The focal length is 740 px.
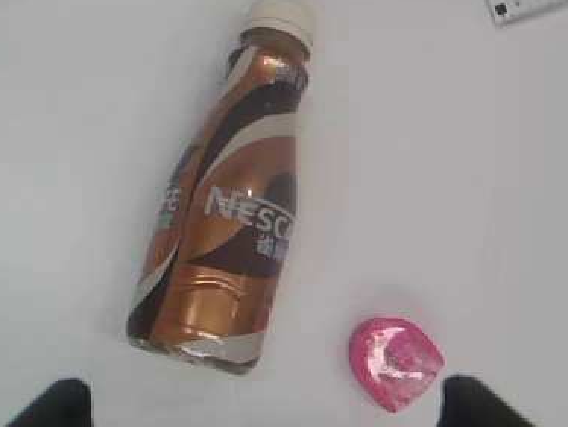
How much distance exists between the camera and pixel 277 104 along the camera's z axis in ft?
1.04

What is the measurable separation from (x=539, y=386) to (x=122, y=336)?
0.667ft

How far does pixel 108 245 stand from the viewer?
1.114 feet

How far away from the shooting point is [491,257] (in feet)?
1.23

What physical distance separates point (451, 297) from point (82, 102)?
199mm

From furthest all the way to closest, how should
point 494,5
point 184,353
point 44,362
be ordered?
point 494,5, point 44,362, point 184,353

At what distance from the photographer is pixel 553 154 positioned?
38.7 centimetres

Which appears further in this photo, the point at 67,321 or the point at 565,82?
the point at 565,82

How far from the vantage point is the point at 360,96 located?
1.222 feet

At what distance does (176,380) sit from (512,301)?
0.17 meters

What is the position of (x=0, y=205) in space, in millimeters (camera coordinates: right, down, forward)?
(-128, -3, 333)

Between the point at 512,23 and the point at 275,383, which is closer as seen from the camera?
the point at 275,383

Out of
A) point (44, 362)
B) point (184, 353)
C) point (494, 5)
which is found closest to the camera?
point (184, 353)

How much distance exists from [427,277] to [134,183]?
14.8 cm

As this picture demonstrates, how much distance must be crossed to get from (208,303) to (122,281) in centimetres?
6.9

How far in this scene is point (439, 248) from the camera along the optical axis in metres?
0.37

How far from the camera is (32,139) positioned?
0.34m

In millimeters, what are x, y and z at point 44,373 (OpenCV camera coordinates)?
(-106, 71, 327)

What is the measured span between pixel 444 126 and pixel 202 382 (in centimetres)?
17.2

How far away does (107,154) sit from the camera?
345 millimetres

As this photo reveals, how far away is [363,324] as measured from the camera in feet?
1.16

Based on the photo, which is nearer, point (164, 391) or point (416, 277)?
point (164, 391)

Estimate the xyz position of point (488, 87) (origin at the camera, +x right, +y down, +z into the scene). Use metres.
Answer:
(0.103, -0.064, 0.386)
